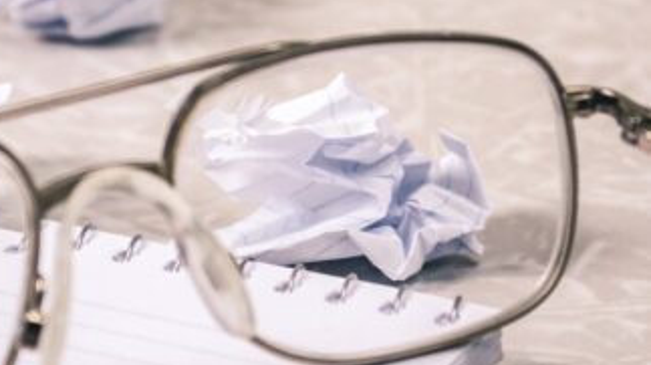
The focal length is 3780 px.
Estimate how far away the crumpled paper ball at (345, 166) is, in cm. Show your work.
Edge pixels: (208, 177), (480, 178)
True size: about 4.0 cm
Size in pixels = sqrt((480 - 208)^2 + (178 - 177)^2) = 272 px
Distance from the camera = focal length * true size / size in pixels = 3780 * 4.0 / 272 = 55.6 cm
